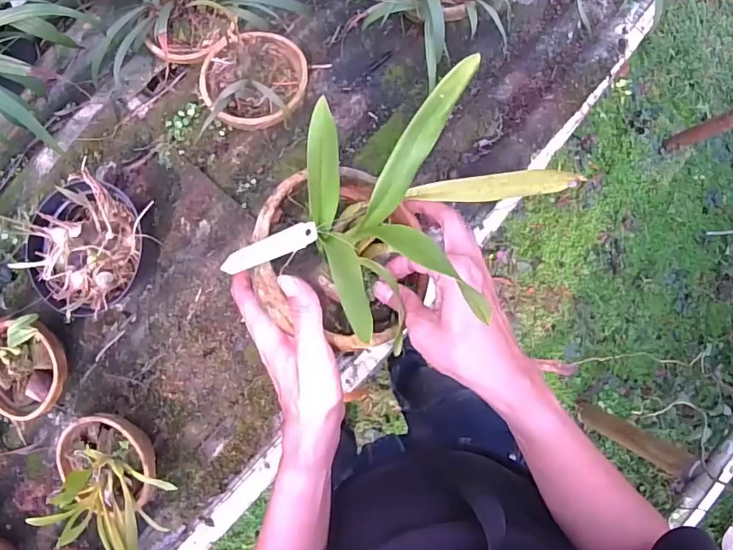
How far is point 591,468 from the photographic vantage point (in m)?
0.352

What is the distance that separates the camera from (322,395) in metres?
0.371

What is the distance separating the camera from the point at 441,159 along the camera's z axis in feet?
2.514

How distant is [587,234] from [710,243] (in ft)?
1.590

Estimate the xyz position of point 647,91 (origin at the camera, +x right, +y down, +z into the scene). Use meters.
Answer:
(0.893, -0.586, 1.422)

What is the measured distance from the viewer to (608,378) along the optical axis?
1.434 meters

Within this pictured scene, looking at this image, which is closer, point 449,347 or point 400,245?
point 400,245

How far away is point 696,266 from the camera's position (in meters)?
1.465

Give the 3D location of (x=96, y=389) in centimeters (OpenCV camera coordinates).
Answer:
(-40.4, 16.9, 70.5)

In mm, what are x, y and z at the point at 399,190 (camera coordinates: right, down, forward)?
(21, -55, 336)

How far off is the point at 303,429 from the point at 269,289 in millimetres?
106

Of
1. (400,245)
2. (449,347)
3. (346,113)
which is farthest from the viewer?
(346,113)

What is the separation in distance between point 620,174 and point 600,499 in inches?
51.36

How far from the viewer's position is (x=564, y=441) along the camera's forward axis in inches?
13.88

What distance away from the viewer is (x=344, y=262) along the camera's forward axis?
12.27 inches

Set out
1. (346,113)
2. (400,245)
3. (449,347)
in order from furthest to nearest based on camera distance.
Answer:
(346,113) > (449,347) > (400,245)

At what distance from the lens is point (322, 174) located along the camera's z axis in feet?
1.029

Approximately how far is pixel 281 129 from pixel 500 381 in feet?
1.829

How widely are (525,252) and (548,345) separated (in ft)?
0.889

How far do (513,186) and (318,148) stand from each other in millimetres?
150

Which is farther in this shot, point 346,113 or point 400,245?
point 346,113

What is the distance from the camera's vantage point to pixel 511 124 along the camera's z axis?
790 mm
